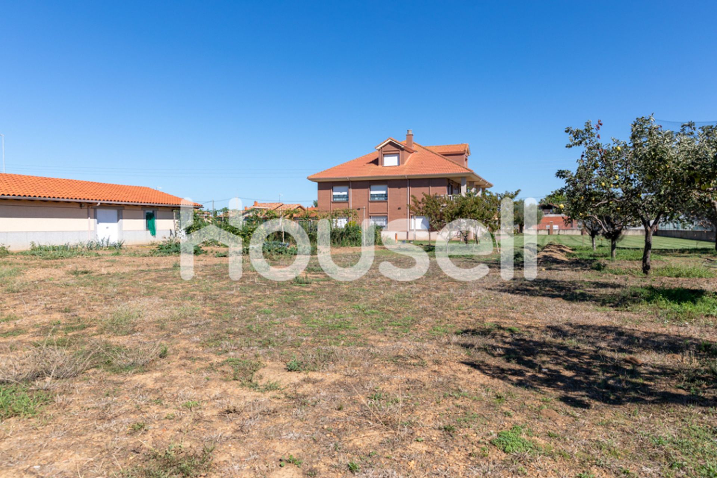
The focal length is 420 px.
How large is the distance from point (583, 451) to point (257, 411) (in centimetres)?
262

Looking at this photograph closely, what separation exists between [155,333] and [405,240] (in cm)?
2870

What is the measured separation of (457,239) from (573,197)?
62.1 feet

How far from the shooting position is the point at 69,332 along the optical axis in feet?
19.8

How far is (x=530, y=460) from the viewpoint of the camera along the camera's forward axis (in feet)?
9.68

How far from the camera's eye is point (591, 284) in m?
10.7

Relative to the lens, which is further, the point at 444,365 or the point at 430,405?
the point at 444,365

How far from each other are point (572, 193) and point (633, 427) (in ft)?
32.8

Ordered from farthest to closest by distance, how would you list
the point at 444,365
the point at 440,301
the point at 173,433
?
the point at 440,301
the point at 444,365
the point at 173,433

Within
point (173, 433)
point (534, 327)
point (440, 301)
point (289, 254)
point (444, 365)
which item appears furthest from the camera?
point (289, 254)

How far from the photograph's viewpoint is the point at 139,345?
5.46 metres

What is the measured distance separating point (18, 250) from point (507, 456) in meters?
23.6

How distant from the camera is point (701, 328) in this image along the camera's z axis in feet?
20.9

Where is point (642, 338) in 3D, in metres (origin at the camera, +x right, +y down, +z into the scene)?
(4.01, 1.41, 5.92)

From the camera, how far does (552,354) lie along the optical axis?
17.3ft

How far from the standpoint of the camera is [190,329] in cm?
637

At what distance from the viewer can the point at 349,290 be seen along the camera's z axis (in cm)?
988

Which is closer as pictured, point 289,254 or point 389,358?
point 389,358

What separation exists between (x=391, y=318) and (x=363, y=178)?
2873 centimetres

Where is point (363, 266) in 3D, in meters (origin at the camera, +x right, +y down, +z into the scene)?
(0.17, 0.96, 14.44)

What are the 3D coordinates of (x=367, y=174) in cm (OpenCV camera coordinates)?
(77, -537, 3509)

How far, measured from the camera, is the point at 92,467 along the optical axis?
9.22 ft

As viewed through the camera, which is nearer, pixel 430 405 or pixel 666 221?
pixel 430 405
